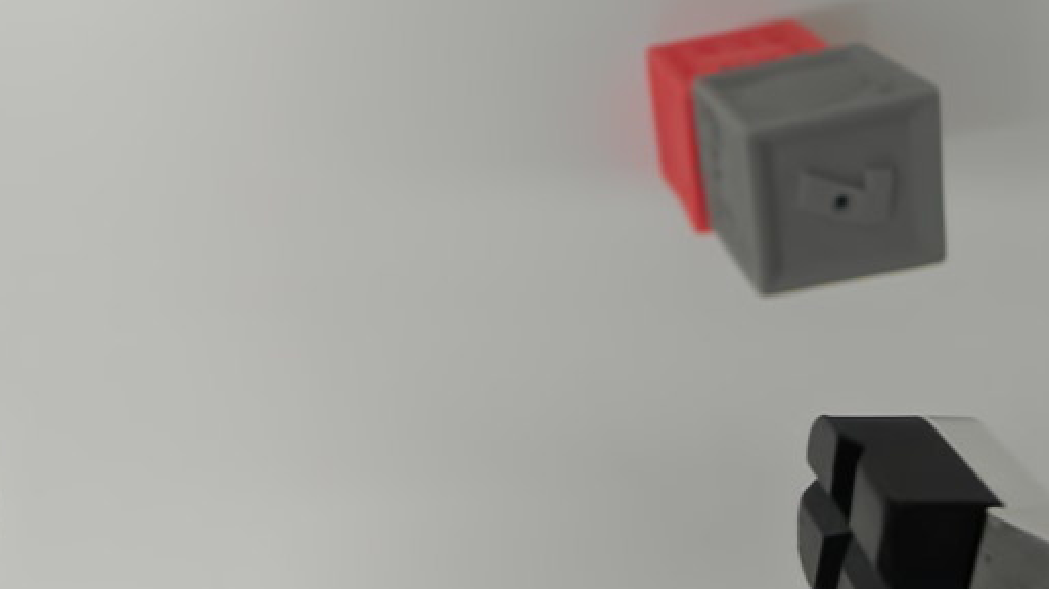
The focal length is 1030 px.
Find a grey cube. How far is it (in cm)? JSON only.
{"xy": [823, 172], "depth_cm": 30.0}
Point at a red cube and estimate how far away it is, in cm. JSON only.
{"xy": [679, 115], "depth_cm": 36.0}
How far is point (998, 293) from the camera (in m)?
0.43
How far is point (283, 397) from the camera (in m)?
0.45
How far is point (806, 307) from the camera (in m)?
0.43
